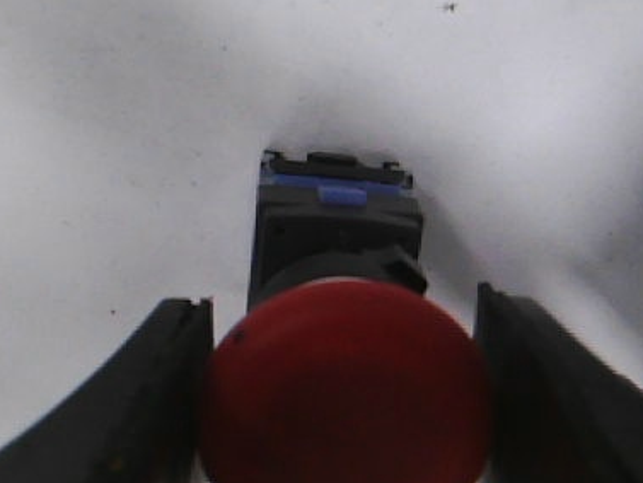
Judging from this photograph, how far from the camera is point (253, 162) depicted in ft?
0.569

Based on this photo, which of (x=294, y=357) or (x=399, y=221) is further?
(x=399, y=221)

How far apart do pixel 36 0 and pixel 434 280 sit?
10.1 cm

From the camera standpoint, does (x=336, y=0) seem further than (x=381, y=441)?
Yes

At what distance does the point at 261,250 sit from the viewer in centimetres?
14.6

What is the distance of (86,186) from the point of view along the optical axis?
172 millimetres

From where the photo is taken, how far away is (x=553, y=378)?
9.7 cm

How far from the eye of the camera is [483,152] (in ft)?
0.583

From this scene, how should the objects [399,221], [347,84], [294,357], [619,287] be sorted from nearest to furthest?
[294,357], [399,221], [347,84], [619,287]

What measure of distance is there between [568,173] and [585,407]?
3.99 inches

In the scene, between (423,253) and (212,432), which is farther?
(423,253)

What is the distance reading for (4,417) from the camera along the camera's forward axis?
18.8 cm

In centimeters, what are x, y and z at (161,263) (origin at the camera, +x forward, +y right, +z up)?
(17.9, -3.4, -0.5)

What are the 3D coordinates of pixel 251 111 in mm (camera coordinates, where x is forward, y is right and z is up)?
(170, -14, 26)

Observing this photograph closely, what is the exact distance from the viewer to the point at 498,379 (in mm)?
119

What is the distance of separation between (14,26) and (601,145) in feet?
0.403

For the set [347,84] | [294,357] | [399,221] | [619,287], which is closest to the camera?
[294,357]

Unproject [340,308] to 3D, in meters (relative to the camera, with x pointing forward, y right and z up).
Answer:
(0.107, 0.002, -0.008)

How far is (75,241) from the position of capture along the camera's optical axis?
0.176 meters

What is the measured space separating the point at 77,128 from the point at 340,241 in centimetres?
6.1

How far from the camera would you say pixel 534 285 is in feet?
0.622

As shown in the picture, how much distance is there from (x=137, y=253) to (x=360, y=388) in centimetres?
8.5

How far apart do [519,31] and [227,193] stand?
0.069 m
